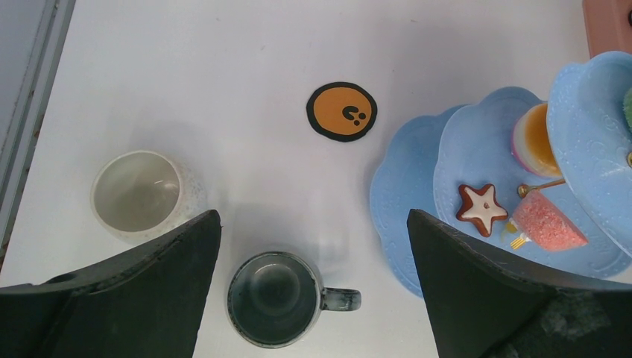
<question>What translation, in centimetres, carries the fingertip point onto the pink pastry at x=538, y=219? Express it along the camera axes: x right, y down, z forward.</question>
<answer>18.1, 1.4, 10.7</answer>
